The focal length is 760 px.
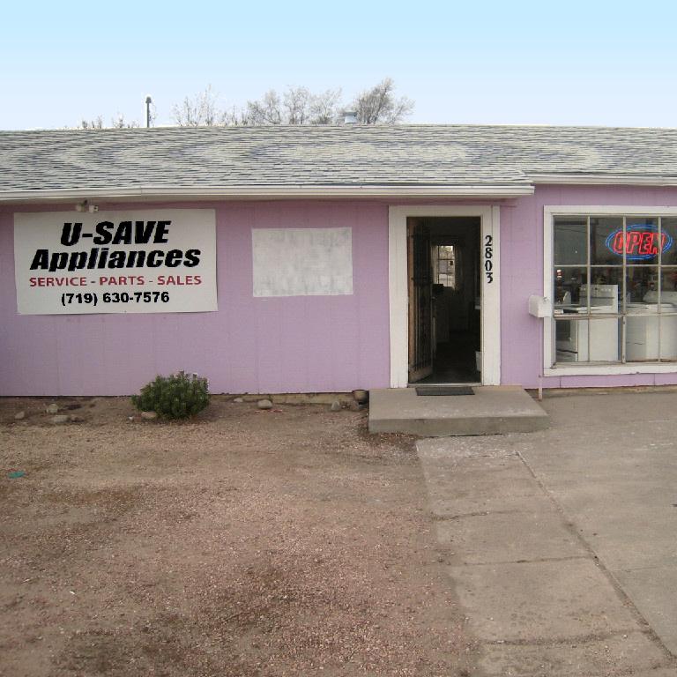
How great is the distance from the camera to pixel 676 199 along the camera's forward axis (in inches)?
362

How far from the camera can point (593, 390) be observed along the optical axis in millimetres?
9234

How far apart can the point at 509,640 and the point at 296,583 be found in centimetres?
124

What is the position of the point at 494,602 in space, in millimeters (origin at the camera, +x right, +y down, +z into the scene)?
(829, 1406, 4027)

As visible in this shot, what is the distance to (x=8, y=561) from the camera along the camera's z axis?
4.61m

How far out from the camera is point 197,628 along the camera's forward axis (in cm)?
379

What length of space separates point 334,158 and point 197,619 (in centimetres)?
677

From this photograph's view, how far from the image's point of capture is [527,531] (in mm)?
4988

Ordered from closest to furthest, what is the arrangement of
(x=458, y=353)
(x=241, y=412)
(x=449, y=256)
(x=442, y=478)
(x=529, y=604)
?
(x=529, y=604), (x=442, y=478), (x=241, y=412), (x=458, y=353), (x=449, y=256)

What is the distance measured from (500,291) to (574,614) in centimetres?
565

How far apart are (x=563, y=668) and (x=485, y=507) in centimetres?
214

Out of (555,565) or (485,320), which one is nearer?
(555,565)

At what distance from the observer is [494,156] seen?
9.51 metres

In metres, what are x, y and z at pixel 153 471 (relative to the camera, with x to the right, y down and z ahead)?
(-1.60, 1.15, 6.55)

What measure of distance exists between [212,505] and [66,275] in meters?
4.60

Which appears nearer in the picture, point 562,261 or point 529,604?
point 529,604

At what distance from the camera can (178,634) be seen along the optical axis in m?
3.73

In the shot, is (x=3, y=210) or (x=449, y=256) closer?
(x=3, y=210)

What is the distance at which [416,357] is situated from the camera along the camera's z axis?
9508 mm

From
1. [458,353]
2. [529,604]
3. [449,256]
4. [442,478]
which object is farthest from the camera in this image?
[449,256]

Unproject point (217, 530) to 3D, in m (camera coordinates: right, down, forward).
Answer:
(-0.82, 1.30, 5.12)

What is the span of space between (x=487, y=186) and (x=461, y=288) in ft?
25.9

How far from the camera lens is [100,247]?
9.02 m
